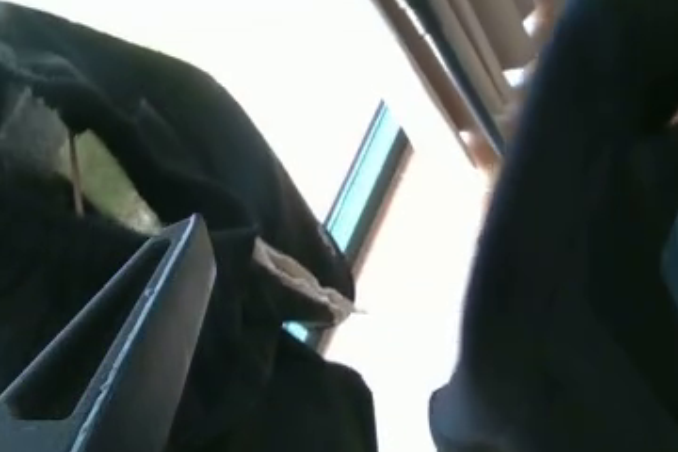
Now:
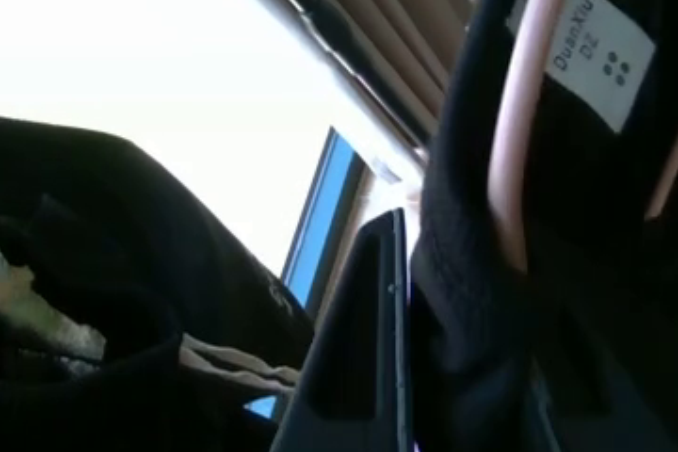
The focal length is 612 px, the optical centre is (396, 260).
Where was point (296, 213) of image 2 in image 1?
[336, 181]
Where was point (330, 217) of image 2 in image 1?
[368, 188]
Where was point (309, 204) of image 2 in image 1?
[350, 173]
